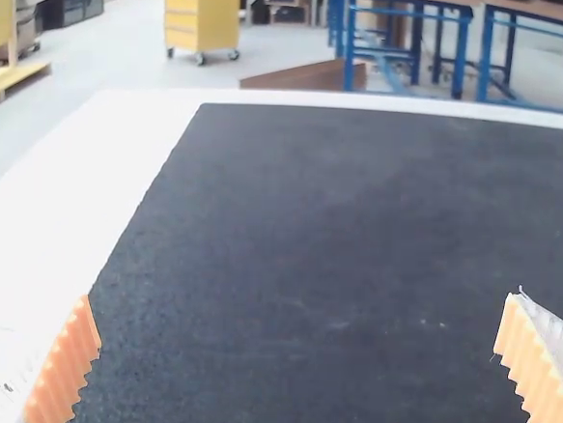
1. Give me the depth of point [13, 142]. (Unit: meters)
Close to 3.011 meters.
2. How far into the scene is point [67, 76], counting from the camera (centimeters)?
I'd estimate 460.4 centimeters.
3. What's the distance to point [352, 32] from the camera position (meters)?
I'd estimate 2.946 meters.
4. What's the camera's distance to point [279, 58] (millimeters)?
I'd estimate 5237 millimeters.
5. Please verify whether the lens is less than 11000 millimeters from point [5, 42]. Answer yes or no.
yes
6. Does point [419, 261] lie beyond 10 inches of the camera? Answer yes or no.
yes
